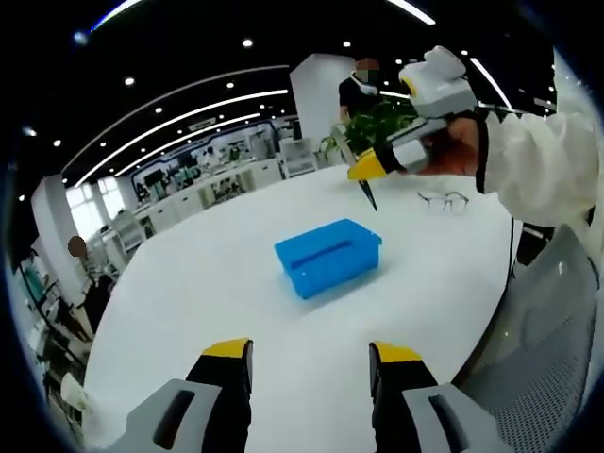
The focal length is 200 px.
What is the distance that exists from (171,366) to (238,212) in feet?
2.16

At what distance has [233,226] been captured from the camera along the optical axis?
0.65m

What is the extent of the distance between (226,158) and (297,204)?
4.99 meters

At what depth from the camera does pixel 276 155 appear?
10.328 feet

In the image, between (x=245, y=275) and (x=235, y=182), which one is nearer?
(x=245, y=275)

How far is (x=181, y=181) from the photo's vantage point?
426.2 cm

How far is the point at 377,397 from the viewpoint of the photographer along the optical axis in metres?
0.07

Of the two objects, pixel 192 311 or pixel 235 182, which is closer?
pixel 192 311

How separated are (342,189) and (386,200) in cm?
22.7

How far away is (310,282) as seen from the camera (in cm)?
30.1

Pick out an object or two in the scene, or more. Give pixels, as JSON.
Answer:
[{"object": "container", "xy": [329, 256]}, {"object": "tweezers", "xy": [367, 193]}]

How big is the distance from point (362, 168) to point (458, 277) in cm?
24.9

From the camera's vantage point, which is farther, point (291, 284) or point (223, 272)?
point (223, 272)

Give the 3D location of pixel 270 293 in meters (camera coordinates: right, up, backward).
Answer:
(-0.075, -0.087, -0.340)

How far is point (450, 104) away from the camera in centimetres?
11.8

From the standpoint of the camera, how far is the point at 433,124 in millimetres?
139

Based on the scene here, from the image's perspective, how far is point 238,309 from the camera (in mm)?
318

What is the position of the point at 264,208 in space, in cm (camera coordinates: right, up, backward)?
(-18.9, 14.2, -75.7)
